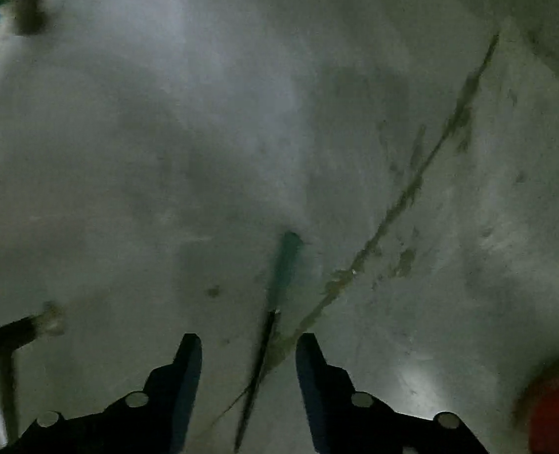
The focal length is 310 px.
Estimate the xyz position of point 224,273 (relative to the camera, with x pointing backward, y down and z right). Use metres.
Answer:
(-0.174, 0.027, -0.032)

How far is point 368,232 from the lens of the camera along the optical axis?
0.160m

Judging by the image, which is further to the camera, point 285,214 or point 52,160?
point 52,160

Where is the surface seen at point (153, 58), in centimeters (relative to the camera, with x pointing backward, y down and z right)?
(-17.3, -11.8, -8.1)

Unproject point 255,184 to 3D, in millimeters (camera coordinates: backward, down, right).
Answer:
(-172, -24, -13)

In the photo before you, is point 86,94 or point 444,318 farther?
point 86,94

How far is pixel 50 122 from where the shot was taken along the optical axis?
0.623 feet

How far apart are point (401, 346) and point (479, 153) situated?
0.118 m

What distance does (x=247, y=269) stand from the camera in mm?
173

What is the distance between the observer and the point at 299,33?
160 millimetres

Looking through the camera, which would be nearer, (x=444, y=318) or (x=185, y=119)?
(x=444, y=318)

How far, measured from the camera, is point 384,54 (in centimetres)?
15.0

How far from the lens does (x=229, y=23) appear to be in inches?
6.46

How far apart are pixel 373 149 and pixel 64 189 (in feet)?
0.698

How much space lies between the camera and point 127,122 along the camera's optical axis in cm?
17.9

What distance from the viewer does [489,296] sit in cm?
14.1

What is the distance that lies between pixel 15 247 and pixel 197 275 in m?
0.189

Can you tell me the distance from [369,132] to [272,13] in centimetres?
9.9

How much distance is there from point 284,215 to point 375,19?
13.6cm

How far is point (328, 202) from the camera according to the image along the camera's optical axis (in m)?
0.164

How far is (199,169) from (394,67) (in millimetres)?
131
